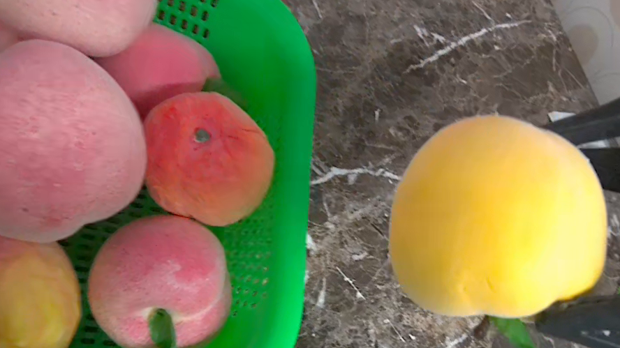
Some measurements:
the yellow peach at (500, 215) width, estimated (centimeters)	7.4
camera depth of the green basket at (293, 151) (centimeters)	28.5
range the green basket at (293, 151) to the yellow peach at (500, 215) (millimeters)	170
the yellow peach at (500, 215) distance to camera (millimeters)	146
